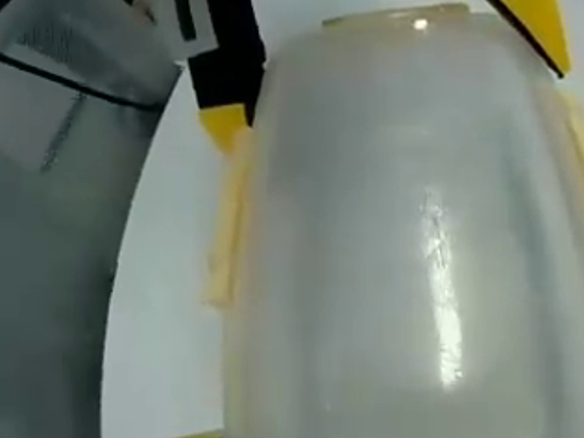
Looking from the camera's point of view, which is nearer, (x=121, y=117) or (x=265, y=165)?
(x=265, y=165)

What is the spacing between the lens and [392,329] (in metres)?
0.085

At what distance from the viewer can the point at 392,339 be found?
85 millimetres

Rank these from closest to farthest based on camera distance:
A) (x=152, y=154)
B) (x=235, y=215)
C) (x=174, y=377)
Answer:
1. (x=235, y=215)
2. (x=174, y=377)
3. (x=152, y=154)

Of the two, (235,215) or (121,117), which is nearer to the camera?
(235,215)

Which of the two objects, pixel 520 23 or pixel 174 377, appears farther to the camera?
pixel 174 377

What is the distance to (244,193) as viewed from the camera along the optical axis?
0.122 metres

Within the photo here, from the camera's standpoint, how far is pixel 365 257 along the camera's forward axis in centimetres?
9.3

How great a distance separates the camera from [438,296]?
83 millimetres

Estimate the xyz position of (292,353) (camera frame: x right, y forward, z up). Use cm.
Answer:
(-0.1, 9.2, -3.2)

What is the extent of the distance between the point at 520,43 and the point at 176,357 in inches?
8.11

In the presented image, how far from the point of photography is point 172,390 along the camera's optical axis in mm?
178

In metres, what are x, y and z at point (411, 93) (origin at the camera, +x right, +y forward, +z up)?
(0.035, 0.114, 0.040)

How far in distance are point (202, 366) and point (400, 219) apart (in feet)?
0.428

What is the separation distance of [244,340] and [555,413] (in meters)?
0.079

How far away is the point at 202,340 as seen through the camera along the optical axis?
184mm

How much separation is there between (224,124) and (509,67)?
108 mm

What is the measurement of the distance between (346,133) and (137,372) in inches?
6.48

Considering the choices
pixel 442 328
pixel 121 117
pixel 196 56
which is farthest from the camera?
pixel 121 117

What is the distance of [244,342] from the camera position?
0.331 feet

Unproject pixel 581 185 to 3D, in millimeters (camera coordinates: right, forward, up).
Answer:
(75, 84, 11)

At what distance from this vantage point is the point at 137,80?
305 mm
